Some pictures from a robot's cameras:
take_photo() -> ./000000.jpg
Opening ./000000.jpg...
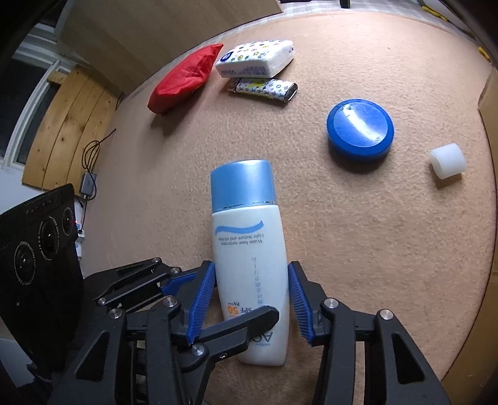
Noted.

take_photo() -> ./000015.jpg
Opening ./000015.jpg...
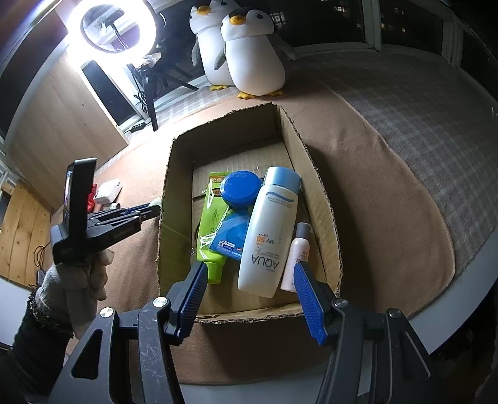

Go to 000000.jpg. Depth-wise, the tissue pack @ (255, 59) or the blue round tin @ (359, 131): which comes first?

blue round tin

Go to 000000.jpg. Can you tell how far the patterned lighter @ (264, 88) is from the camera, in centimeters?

14.4

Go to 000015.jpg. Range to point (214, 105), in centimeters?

39.5

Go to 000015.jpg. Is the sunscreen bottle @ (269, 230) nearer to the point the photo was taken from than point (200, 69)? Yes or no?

Yes

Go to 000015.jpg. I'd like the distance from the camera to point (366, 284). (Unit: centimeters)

16.9

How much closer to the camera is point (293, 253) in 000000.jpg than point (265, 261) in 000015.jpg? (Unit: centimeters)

5.4

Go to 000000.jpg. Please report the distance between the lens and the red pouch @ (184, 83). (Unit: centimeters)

17.8

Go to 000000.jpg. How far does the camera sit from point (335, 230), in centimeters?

11.1

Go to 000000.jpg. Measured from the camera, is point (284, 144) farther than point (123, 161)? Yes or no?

No

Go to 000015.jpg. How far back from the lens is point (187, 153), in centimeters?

28.7

